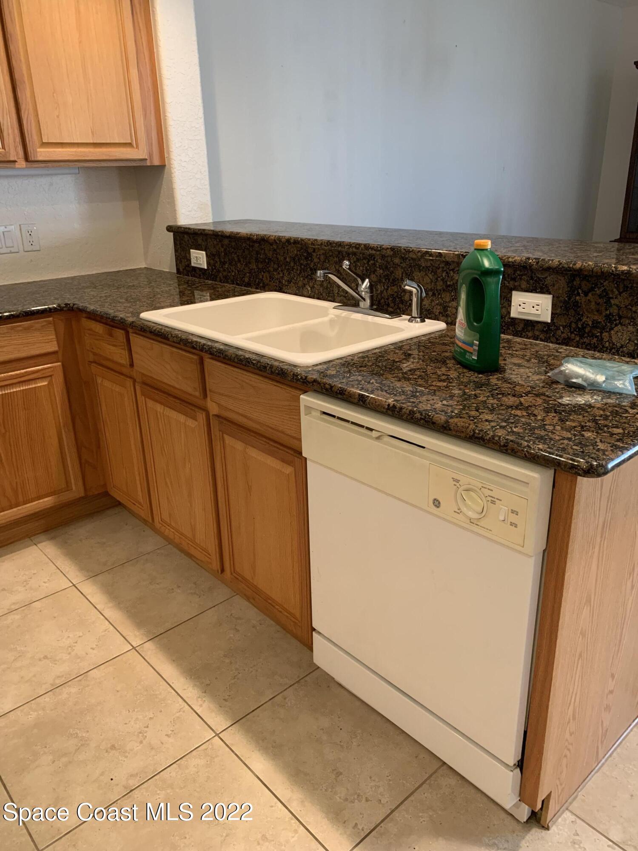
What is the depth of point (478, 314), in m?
1.423
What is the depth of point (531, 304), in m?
1.682
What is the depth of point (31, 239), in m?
2.835
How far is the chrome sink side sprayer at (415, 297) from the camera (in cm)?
181.9
